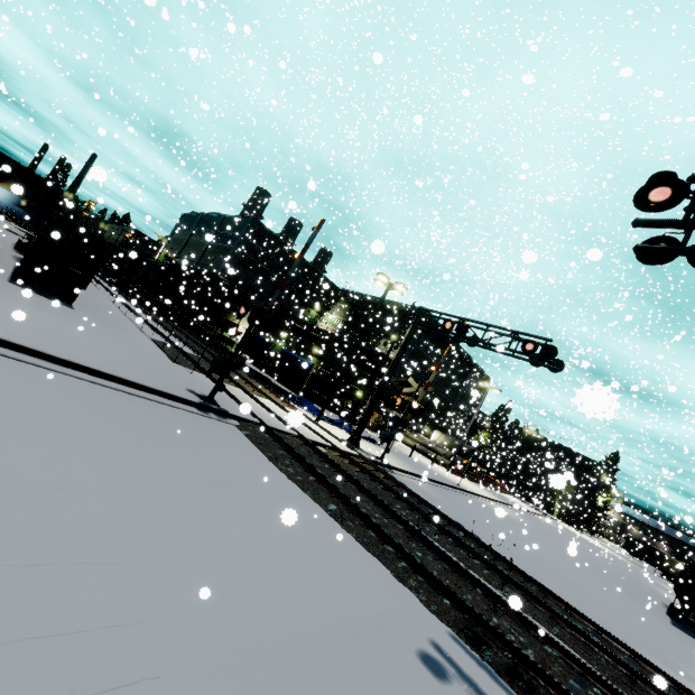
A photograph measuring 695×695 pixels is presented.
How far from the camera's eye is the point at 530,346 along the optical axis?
15.6m

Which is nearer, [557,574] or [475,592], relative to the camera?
[475,592]

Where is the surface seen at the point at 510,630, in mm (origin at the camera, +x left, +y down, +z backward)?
(-3506, 6094, -7687)

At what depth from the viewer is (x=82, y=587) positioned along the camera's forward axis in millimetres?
3496

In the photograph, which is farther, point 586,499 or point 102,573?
point 586,499

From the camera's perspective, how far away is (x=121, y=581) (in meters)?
3.82

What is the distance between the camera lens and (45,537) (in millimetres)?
3840

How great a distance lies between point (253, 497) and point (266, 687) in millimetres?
4276

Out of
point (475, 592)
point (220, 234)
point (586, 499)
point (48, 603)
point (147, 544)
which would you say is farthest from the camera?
point (586, 499)

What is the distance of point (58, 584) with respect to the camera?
3400 millimetres

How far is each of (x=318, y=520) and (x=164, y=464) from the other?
3.60m

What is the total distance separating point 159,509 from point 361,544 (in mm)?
4659

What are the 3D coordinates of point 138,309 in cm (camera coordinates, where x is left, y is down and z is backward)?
(614, -109, -1049)

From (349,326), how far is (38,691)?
1817 inches

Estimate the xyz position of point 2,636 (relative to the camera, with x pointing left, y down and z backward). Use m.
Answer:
(2.70, 2.26, -2.76)

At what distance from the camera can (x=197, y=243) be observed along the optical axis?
162 feet

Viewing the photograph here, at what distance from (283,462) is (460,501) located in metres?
16.5

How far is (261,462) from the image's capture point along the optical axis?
10046 mm

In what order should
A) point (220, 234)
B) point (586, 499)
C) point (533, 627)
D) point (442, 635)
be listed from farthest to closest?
point (586, 499) → point (220, 234) → point (533, 627) → point (442, 635)

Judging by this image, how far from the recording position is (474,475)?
135 ft

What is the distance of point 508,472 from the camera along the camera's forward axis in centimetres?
6893

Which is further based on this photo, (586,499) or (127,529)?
(586,499)

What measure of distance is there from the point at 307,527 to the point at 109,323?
1792 centimetres
